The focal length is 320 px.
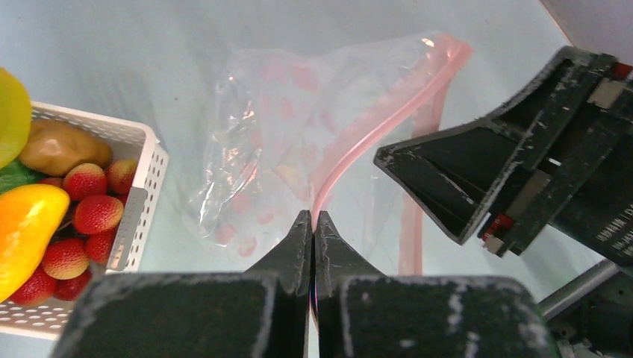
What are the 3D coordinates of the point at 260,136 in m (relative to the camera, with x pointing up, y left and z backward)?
(0.056, 0.076, -0.424)

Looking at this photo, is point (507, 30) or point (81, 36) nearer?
point (81, 36)

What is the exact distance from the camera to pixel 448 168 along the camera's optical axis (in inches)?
7.15

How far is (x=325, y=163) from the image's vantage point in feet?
1.386

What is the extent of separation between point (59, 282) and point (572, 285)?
60.6 centimetres

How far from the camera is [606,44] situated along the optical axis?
51.9 cm

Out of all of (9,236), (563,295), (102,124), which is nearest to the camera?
(9,236)

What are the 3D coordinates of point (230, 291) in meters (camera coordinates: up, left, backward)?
(-0.012, 0.009, -0.033)

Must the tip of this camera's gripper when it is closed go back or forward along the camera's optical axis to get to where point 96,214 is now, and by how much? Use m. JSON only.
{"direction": "forward", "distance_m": 0.142}

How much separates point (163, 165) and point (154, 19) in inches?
8.70

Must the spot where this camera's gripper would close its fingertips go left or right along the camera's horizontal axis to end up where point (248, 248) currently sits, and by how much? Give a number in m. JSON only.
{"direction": "left", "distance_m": 0.083}

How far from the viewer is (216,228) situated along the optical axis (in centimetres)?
39.1

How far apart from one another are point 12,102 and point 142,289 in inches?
14.66

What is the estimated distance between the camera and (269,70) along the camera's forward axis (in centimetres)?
44.5

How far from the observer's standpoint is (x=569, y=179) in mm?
131

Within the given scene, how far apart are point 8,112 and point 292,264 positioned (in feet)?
1.133

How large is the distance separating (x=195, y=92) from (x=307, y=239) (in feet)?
1.252

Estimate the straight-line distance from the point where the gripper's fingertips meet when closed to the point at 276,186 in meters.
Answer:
0.266

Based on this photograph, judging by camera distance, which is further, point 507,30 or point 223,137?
point 507,30

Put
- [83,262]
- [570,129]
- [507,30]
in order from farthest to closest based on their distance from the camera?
[507,30]
[83,262]
[570,129]

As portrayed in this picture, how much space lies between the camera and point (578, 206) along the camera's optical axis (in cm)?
14.0

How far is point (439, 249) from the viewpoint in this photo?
0.414 m

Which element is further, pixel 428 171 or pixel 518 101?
pixel 428 171

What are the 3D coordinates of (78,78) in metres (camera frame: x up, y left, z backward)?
(0.132, 0.314, -0.415)

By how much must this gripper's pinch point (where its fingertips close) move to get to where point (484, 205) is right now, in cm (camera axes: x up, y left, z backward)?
(0.6, -8.5, -1.1)

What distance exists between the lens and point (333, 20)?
47.3 centimetres

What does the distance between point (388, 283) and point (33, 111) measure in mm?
424
